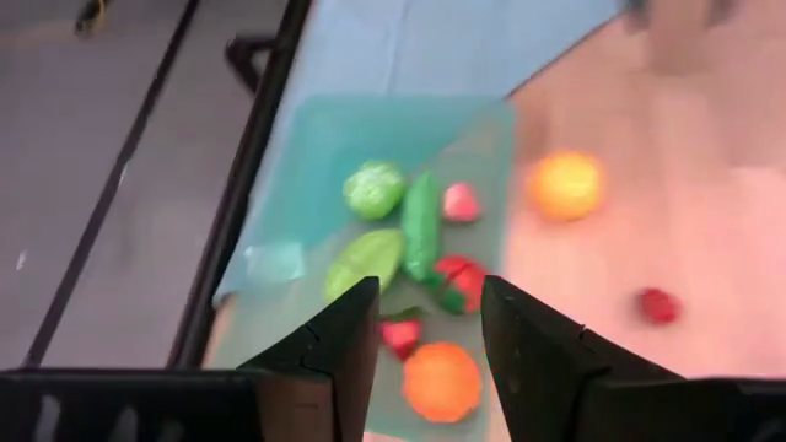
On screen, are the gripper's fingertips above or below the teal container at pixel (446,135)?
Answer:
below
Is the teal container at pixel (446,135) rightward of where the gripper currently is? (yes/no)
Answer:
yes
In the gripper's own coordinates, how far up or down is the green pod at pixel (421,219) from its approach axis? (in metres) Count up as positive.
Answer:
-0.050
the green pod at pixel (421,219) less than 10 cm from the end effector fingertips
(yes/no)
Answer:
no
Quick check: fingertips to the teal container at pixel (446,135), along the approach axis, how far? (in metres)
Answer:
0.275
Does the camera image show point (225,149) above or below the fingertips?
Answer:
above
